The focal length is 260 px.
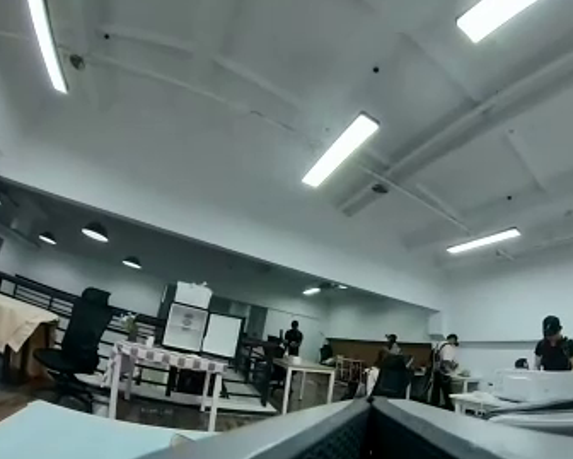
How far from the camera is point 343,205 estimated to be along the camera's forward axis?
4.25m

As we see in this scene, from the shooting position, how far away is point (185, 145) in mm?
3885

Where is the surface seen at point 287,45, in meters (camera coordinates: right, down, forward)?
(-0.086, -1.885, 2.487)

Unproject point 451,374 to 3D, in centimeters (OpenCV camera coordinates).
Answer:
(286.4, 260.8, 349.9)

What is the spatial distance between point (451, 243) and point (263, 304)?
4259mm

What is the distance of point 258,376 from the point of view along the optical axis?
4293mm

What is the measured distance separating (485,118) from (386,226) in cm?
276.7

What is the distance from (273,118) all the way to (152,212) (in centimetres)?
198.3

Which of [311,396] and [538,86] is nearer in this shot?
[538,86]

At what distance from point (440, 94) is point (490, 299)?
387.9cm

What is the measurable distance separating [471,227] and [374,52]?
304.7 cm

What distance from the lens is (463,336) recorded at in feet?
13.03

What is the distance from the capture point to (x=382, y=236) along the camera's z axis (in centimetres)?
467.6

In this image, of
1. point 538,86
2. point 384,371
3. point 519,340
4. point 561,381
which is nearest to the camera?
point 561,381

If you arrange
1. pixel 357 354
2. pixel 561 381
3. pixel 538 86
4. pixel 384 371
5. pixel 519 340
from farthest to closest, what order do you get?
1. pixel 357 354
2. pixel 519 340
3. pixel 384 371
4. pixel 538 86
5. pixel 561 381

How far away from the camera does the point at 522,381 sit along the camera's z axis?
1125 millimetres

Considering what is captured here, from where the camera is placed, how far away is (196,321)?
8.786 ft

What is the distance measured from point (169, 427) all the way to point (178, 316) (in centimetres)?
109.0

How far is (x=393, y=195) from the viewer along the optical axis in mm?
3816

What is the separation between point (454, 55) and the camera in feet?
5.99

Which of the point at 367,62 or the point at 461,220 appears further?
the point at 461,220

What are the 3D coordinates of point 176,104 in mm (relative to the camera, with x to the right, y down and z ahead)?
(-1545, -1697, 3517)

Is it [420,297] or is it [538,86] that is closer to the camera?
[538,86]
